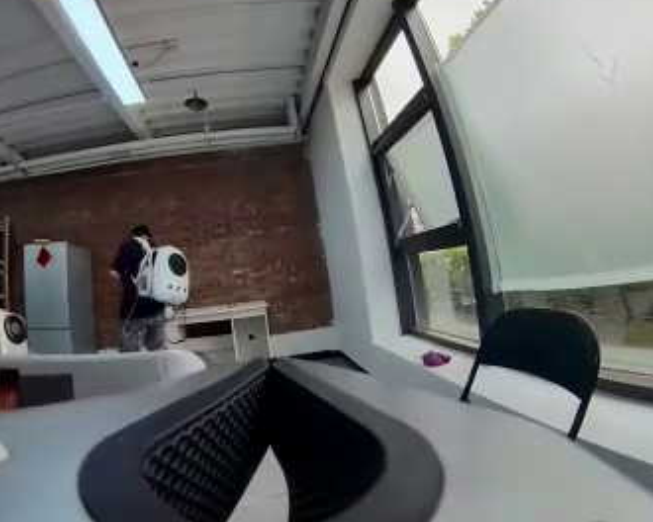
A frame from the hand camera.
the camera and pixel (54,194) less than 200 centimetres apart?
No.

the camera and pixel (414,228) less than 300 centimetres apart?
Yes.

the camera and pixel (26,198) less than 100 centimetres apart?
No.

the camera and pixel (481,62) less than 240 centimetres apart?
Yes.

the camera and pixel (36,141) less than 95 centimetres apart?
No.

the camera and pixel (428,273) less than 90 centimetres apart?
No.

